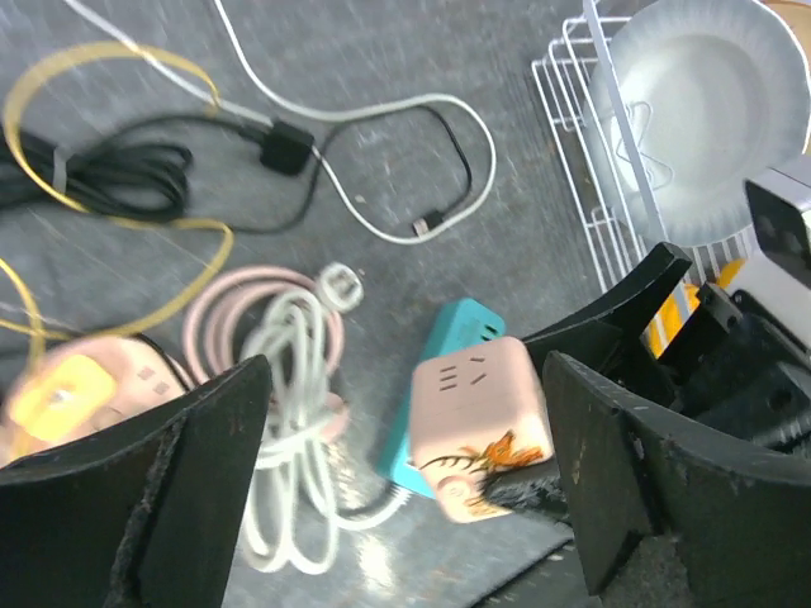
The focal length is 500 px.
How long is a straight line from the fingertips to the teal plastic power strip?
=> 264 millimetres.
